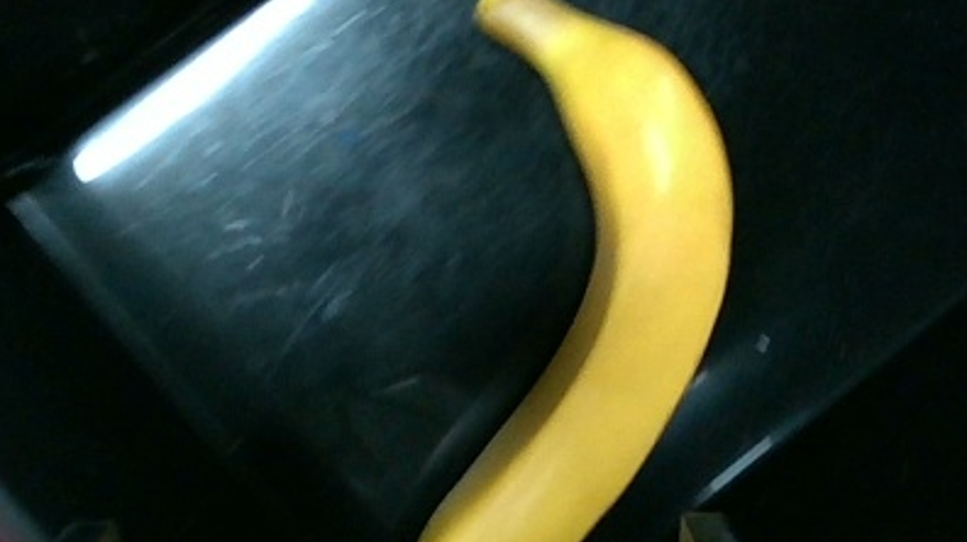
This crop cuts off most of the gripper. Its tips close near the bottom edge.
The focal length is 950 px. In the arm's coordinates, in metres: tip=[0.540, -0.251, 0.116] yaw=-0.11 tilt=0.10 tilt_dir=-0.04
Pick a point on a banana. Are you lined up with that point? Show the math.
Banana: at (587, 426)
Spot straight below the gripper: (391, 351)
Offset right in the image ≈ 0.053 m
Offset up in the image ≈ -0.014 m
Image right, in the arm's axes = (cos(yaw), sin(yaw)) = (cos(-0.11), sin(-0.11)) = (0.994, -0.110)
Image up, in the arm's axes = (-sin(yaw), cos(yaw)) = (0.110, 0.994)
Move = offset right × image right + offset up × image up = 0.053 × (0.994, -0.110) + (-0.014) × (0.110, 0.994) = (0.051, -0.020) m
Target = tip + move = (0.540, -0.251) + (0.051, -0.020) = (0.591, -0.271) m
Distance to move = √(0.051² + (-0.020)²) = 0.055 m
Lined up (within 0.02 m)? 0.055 ≥ 0.02, so no
